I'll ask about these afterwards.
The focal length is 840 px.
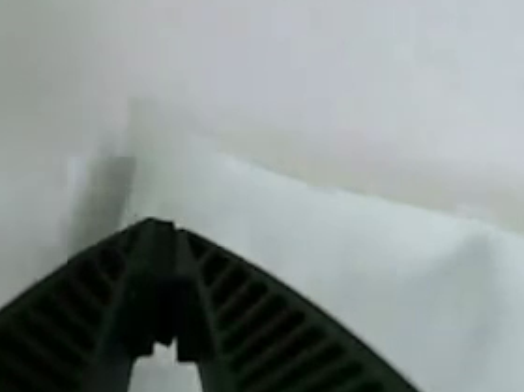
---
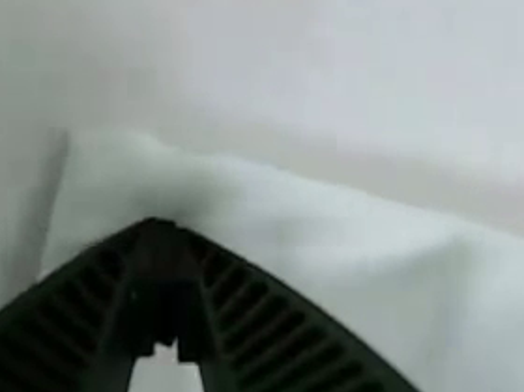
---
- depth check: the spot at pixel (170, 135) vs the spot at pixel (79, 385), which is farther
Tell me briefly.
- The spot at pixel (170, 135), by depth.
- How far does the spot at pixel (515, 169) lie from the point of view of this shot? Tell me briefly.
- 13.9 cm from the camera.
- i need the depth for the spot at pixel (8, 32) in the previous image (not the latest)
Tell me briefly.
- Roughly 15.0 cm from the viewpoint.
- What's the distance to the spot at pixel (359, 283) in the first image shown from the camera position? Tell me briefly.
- 17.4 cm or so.
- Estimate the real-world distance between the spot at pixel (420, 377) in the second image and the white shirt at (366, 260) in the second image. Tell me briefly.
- approx 2.5 cm
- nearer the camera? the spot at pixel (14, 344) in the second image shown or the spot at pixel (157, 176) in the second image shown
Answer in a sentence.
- The spot at pixel (14, 344) in the second image shown is nearer the lens.
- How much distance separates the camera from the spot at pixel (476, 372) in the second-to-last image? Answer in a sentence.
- I'd say 18.5 cm.
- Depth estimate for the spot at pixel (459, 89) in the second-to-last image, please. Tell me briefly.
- Approximately 16.5 cm.
